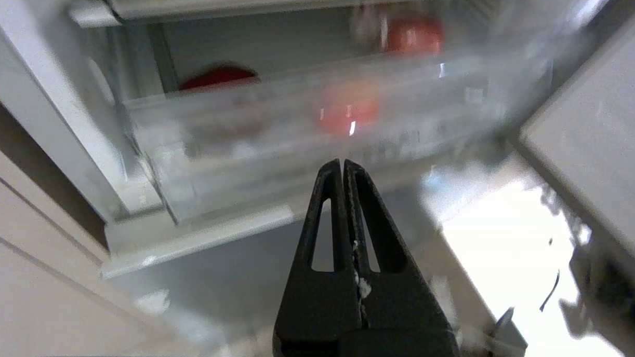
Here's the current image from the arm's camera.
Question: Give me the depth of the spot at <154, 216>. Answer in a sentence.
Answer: Looking through the camera, the spot at <154, 216> is about 39.3 cm away.

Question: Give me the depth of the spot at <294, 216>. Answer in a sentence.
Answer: Looking through the camera, the spot at <294, 216> is about 42.4 cm away.

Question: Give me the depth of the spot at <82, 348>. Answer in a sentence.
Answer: Looking through the camera, the spot at <82, 348> is about 57.8 cm away.

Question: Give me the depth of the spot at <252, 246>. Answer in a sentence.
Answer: Looking through the camera, the spot at <252, 246> is about 43.3 cm away.

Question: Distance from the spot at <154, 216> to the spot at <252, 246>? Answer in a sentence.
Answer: The straight-line distance between the spot at <252, 246> and the spot at <154, 216> is 12.2 cm.

